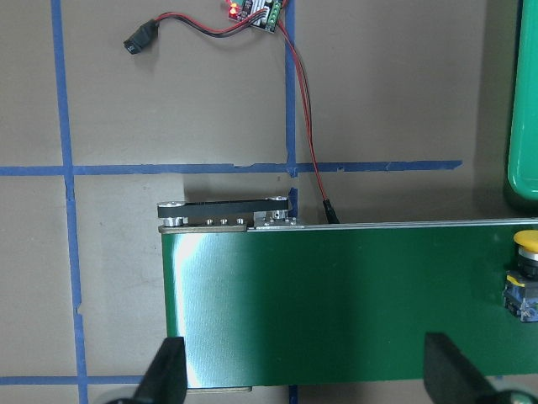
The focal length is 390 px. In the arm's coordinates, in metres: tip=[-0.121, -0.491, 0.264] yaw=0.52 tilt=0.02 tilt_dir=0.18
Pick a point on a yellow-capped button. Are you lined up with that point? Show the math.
Yellow-capped button: pixel (525, 235)
Going straight down, the gripper lands at: (280, 241)
Gap right in the image ≈ 0.224 m
Gap up in the image ≈ 0.004 m
Image right, in the arm's axes = (cos(yaw), sin(yaw)) = (cos(0.52), sin(0.52)) = (0.868, 0.497)
Image up, in the arm's axes = (-sin(yaw), cos(yaw)) = (-0.497, 0.868)
Move = gap right × image right + gap up × image up = 0.224 × (0.868, 0.497) + 0.004 × (-0.497, 0.868) = (0.192, 0.115) m
New position = tip + move = (-0.121, -0.491) + (0.192, 0.115) = (0.071, -0.376) m
Length of the move = √(0.192² + 0.115²) = 0.224 m
Lined up (within 0.02 m)? 0.224 ≥ 0.02, so no
